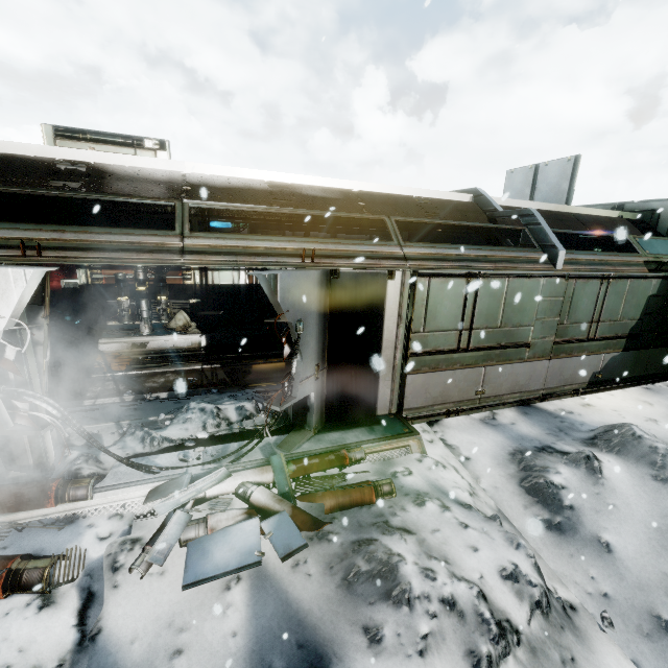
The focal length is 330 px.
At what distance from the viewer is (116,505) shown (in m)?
4.12

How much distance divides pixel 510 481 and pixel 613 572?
1466 millimetres

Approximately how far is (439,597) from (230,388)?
20.3ft

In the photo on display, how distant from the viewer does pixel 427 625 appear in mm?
2873

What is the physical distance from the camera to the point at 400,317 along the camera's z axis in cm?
586

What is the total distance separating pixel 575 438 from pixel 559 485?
1.61m

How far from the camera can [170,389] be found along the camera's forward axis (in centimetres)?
793

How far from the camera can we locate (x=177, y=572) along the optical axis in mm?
3564

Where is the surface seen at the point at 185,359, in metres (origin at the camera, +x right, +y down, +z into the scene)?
(-4.39, 0.75, 9.85)

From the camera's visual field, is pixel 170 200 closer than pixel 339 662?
No

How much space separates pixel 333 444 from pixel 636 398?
7859mm

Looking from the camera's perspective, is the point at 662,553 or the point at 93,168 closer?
the point at 662,553

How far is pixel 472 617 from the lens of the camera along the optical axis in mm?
2918

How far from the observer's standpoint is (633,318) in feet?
26.0

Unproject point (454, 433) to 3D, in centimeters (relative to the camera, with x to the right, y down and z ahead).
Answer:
(225, 186, 624)

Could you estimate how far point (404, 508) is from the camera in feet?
13.8

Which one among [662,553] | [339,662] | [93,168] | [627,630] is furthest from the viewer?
[93,168]

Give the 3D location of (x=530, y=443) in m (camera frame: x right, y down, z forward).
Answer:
(3.53, 1.96, 6.00)

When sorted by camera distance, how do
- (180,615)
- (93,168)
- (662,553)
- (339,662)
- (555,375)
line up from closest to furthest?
(339,662) < (180,615) < (662,553) < (93,168) < (555,375)

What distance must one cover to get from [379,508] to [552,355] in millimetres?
5477

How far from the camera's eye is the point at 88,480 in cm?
405

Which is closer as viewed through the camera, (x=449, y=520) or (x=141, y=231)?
(x=449, y=520)

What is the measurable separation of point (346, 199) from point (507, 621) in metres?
7.19
